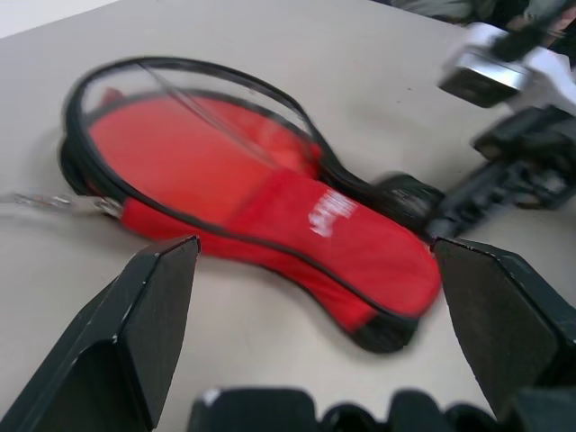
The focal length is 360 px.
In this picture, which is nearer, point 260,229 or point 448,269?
point 448,269

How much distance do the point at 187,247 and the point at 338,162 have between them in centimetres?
19.0

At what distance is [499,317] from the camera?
7.3cm

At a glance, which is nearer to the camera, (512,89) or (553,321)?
(553,321)

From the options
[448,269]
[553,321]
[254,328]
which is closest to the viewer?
[553,321]

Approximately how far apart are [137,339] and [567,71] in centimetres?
25.2

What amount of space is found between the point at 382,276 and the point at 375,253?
1.5 cm

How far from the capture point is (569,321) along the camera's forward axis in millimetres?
61

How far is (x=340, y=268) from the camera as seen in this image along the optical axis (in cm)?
19.2

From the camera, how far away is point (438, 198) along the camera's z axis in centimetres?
22.7

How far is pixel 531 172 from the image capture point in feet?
0.674

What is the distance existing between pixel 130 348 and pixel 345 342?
14.5 cm

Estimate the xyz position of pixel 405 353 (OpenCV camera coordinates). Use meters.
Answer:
(0.062, 0.072, 0.186)

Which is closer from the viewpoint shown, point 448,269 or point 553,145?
point 448,269

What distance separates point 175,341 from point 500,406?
0.071 m

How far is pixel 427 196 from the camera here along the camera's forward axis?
0.750 feet

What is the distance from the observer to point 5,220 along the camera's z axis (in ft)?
0.643

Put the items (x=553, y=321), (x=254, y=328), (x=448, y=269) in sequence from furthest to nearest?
(x=254, y=328), (x=448, y=269), (x=553, y=321)

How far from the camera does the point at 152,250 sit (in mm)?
80

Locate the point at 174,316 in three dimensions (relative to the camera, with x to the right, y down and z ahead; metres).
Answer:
(-0.026, 0.023, 0.081)

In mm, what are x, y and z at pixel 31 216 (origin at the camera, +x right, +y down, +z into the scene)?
(-146, -1, 199)

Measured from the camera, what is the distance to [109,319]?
6.1 cm
